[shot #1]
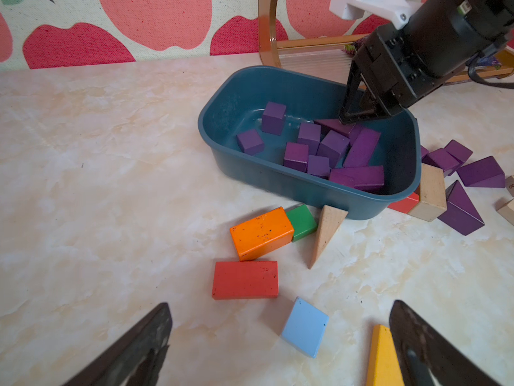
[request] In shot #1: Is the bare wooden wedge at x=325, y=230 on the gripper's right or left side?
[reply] right
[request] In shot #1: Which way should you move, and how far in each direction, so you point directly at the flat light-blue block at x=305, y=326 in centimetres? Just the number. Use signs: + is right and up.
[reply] (+2.2, -8.0)
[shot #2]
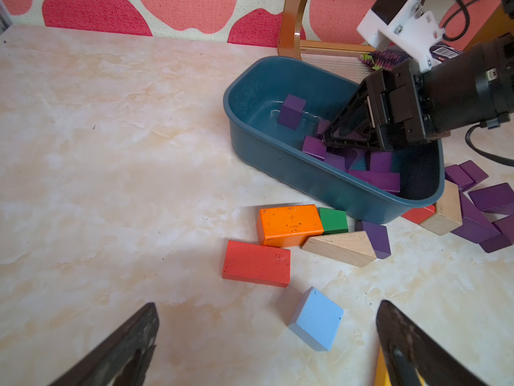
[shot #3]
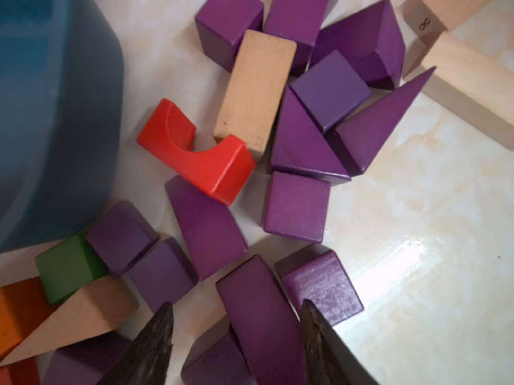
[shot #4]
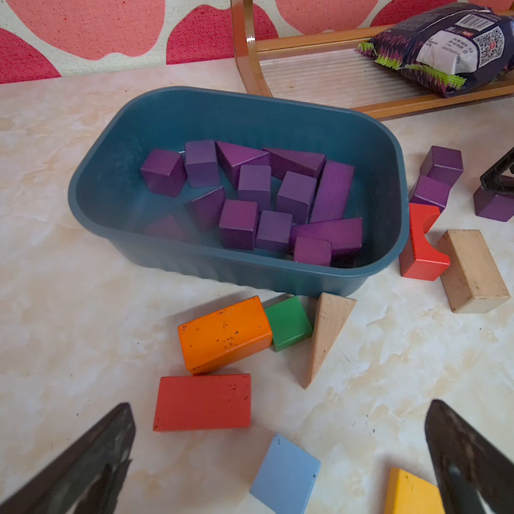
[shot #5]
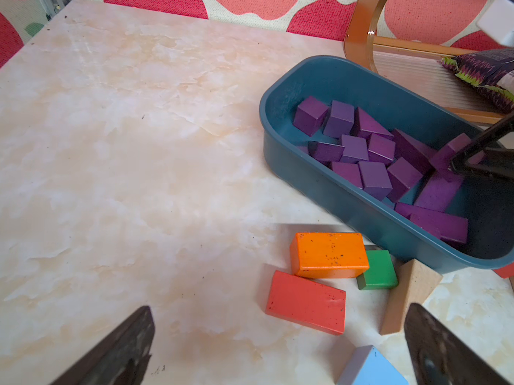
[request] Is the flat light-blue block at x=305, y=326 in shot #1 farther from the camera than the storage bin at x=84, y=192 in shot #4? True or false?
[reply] False.
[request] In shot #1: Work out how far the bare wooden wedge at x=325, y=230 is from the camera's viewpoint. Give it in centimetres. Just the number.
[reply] 21.5
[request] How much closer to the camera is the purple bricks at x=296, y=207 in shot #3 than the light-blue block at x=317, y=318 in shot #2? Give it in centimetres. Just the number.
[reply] 5.7
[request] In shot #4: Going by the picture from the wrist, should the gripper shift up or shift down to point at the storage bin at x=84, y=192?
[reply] up
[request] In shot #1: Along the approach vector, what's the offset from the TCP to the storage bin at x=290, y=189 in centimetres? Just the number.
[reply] 15.0
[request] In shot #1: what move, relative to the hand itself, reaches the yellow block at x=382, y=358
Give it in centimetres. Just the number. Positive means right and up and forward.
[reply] (+8.4, -10.4, +3.5)
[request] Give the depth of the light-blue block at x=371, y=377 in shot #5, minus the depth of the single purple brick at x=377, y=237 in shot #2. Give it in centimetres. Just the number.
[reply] -6.6
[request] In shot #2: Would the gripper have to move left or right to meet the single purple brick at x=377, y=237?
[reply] right
